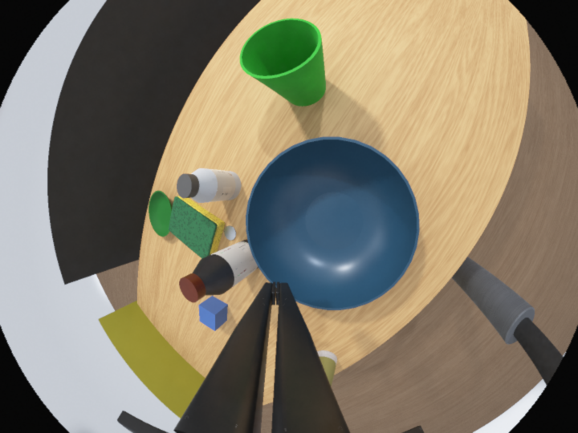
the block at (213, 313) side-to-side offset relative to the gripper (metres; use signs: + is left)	0.125
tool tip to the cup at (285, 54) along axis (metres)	0.093
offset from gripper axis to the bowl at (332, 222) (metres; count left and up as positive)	-0.068, 0.027
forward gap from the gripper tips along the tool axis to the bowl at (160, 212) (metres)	0.242
